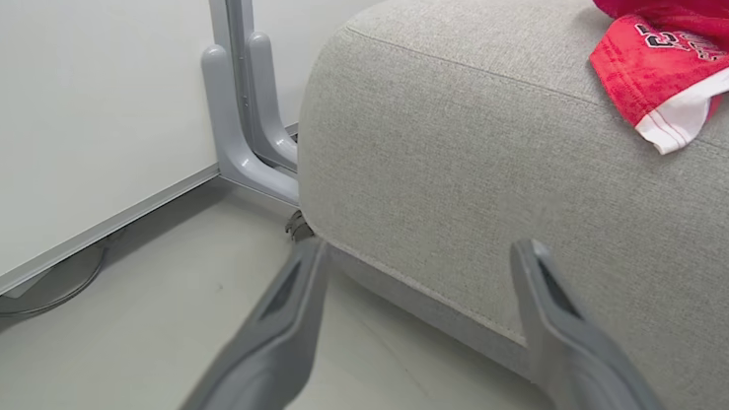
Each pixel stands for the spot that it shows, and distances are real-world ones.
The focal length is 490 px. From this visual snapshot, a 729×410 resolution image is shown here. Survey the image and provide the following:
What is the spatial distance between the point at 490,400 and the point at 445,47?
1.187 feet

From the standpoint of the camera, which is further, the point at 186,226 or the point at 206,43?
the point at 186,226

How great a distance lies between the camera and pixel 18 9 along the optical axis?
45.5 cm

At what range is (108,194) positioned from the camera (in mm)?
596

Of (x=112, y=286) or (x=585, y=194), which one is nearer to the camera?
(x=585, y=194)

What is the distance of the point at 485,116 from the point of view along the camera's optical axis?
35.3 centimetres

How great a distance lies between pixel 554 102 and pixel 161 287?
20.46 inches

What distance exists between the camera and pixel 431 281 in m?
0.447

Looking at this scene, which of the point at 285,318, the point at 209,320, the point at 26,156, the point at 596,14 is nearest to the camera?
the point at 285,318

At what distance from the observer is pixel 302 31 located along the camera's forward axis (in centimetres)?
76.0

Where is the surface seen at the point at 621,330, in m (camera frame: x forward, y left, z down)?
(0.336, -0.192, 0.095)

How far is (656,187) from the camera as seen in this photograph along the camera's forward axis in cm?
29.0

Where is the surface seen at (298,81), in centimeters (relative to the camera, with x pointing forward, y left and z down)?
(79.7, 10.4, -19.8)

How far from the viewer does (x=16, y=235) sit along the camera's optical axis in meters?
0.525

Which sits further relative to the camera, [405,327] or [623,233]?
[405,327]

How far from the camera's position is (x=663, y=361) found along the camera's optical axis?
32.3 cm

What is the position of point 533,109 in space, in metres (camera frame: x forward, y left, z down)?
(0.334, -0.120, -0.069)

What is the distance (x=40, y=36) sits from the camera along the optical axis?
1.570 feet

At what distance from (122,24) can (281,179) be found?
0.865 feet

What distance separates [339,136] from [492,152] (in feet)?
0.507

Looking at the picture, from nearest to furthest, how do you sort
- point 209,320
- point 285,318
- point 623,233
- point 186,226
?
point 285,318 → point 623,233 → point 209,320 → point 186,226

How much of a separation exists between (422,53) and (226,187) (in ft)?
1.659

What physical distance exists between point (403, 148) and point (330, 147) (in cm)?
8.9
